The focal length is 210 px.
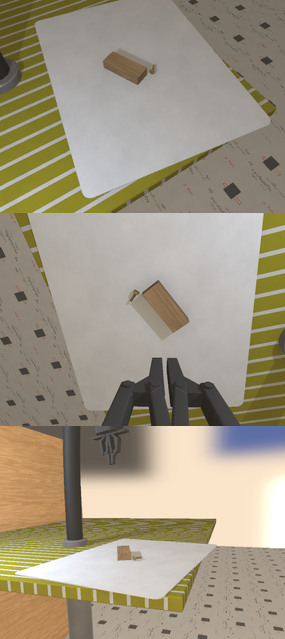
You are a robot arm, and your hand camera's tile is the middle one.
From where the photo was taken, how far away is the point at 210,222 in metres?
0.33

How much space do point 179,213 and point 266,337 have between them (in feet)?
0.93

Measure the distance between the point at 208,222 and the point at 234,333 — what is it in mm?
206

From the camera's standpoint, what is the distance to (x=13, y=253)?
125.5 cm

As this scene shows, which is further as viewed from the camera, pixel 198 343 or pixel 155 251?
pixel 198 343

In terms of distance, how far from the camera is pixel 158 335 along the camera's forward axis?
415 millimetres

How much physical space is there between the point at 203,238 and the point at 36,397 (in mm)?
1833

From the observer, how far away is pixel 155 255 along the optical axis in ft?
1.17

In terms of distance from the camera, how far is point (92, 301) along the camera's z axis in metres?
0.40

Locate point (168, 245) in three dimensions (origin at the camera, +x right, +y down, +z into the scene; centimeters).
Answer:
(4.3, -12.3, 34.8)

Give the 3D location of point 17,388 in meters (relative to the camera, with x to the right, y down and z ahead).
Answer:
(-0.990, 0.547, 1.679)

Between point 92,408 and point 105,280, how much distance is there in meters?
0.32

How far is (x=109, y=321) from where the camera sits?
41.2 centimetres

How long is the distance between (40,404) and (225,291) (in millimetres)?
1836

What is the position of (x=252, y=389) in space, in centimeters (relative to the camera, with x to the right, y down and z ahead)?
(24.3, 15.4, 44.9)

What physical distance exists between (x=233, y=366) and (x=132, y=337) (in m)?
0.22

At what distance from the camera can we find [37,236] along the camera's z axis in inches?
14.22

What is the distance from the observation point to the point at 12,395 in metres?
1.72

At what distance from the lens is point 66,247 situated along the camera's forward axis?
364 mm
